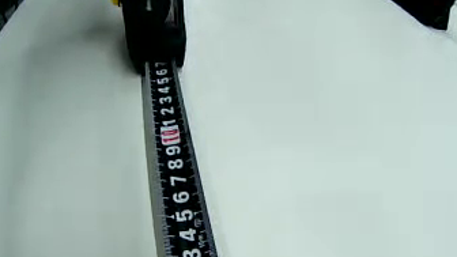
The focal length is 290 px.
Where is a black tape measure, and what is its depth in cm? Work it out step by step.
Location: (181, 220)
Edge pixels: (153, 198), (201, 188)
Apparent size = sqrt((201 - 153)^2 + (198 - 188)^2) = 49 px
Actual size: about 2.5 cm
Distance = focal length * actual size / apparent size = 290 * 2.5 / 49 = 14.8 cm
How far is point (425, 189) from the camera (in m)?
0.151
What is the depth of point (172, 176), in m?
0.153
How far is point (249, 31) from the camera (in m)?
0.249
